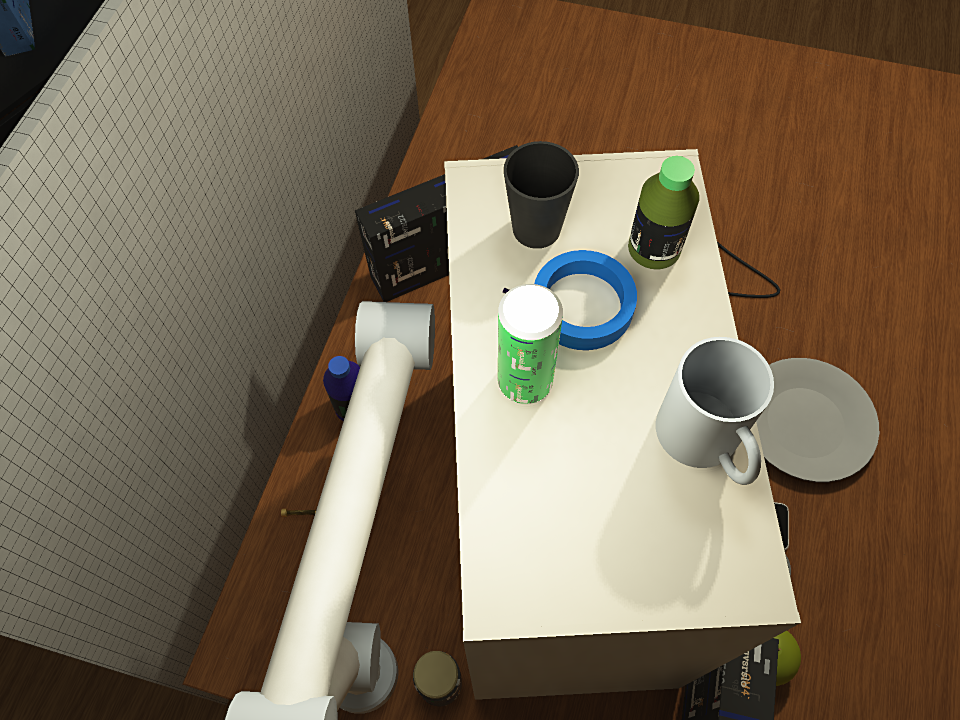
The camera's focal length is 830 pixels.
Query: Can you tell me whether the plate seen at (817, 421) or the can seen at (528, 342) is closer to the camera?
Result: The can sits closer.
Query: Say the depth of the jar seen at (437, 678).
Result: About 1057 millimeters from the camera.
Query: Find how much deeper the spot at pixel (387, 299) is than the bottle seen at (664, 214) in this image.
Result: Roughly 649 millimeters farther from the camera.
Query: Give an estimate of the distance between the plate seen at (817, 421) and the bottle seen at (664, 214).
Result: They're about 689 millimeters apart.
